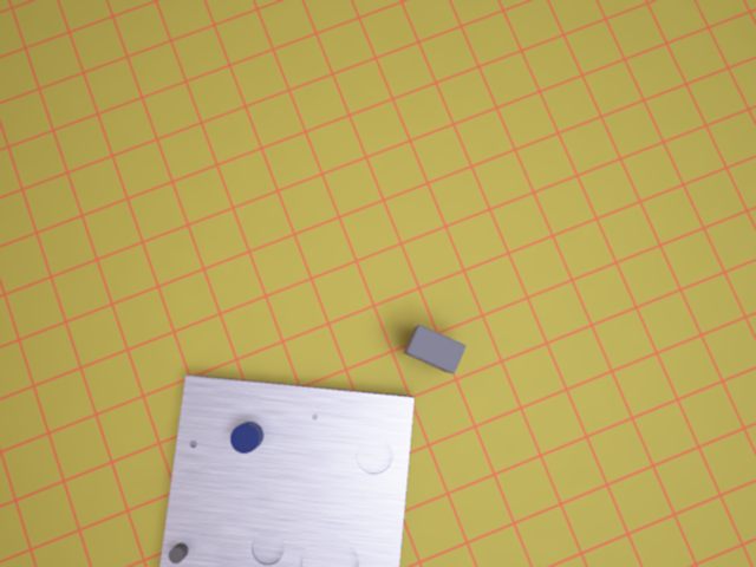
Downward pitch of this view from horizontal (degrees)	83°
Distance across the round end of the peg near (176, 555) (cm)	1.1 cm
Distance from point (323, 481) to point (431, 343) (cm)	13.2 cm
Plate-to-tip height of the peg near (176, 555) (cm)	1.1 cm
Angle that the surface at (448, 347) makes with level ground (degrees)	0°
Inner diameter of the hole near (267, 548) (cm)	2.4 cm
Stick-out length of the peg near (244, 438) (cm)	1.7 cm
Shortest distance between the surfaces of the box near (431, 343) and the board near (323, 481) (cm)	2.7 cm
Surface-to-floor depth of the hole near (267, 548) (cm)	0.5 cm
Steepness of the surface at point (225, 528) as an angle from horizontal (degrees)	0°
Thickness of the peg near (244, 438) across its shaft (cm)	2.1 cm
